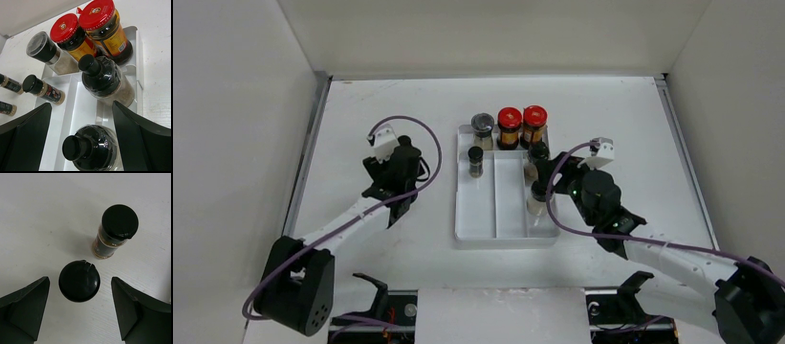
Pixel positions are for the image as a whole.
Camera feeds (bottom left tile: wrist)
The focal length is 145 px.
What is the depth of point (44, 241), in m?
0.253
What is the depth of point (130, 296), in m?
0.091
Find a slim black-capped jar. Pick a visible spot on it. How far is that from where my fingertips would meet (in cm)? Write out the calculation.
Where the fingertips would meet: pixel (79, 280), depth ~ 14.9 cm
Slim black-capped jar: pixel (79, 277), depth ~ 14.0 cm
Ahead = object depth - fingertip depth = 14.0 - 14.9 = -0.9 cm
Right of the fingertips ~ 0.0 cm
Down from the fingertips ~ -0.4 cm
Straight-line distance = sqrt(ahead**2 + right**2 + down**2) = sqrt((-0.9)**2 + 0.0**2 + (-0.4)**2) = 1.0 cm
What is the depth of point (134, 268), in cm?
25.6
